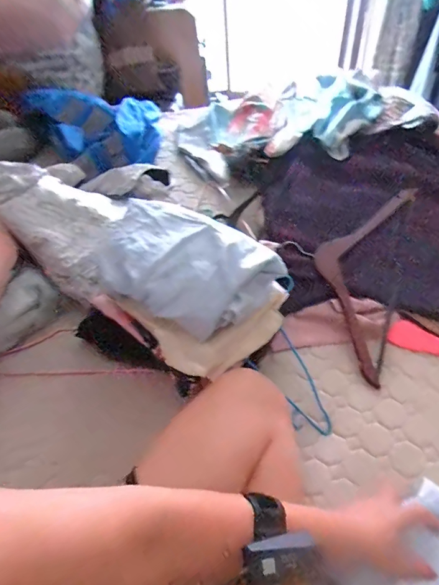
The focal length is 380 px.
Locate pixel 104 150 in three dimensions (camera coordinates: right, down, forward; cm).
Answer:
(-31.8, -39.2, 103.6)

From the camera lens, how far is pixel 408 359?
0.648 meters

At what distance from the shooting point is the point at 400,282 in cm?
72.6

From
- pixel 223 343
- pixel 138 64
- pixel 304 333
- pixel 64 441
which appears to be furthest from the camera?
pixel 138 64

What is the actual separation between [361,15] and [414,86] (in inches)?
22.51

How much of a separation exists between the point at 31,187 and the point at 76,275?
198 millimetres

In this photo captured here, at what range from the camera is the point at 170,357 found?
56.3 cm

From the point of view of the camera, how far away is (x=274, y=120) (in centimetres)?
115.9

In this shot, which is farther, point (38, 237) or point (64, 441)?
point (38, 237)

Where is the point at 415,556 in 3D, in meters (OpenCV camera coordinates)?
(0.232, 0.312, 0.445)

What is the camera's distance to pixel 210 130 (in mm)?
1227

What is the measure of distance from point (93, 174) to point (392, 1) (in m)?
2.138

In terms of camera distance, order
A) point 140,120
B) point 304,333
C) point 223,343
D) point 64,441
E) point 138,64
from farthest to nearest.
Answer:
1. point 138,64
2. point 140,120
3. point 304,333
4. point 64,441
5. point 223,343

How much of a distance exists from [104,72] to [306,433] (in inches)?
56.30

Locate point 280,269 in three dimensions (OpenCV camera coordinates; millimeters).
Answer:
(92, -34, 571)

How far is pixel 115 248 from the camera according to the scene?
0.602 meters

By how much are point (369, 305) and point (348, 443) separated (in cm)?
25.7

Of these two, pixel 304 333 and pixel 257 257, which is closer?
pixel 257 257

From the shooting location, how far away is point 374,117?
116.2 centimetres

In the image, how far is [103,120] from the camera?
3.285 ft

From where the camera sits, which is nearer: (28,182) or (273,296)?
(273,296)

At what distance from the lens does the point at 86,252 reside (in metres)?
0.751

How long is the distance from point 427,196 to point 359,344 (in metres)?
0.353
